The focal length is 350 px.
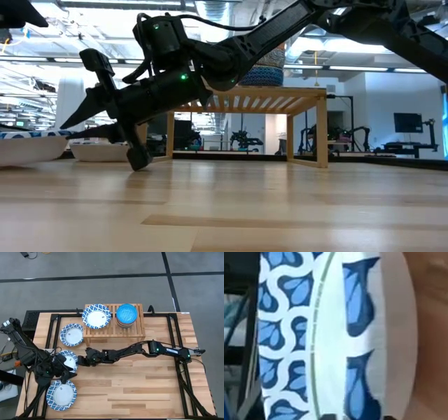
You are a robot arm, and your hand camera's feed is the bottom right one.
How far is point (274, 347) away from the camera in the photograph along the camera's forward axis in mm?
207

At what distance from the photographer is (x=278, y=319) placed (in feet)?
0.677

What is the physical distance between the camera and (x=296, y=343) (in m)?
0.208

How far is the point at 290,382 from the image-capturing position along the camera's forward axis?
20.6 cm

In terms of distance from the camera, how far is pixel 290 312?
206 millimetres

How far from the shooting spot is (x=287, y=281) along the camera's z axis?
20.3cm

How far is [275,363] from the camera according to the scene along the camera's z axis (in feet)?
0.680

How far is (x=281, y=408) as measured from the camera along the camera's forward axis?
0.203m
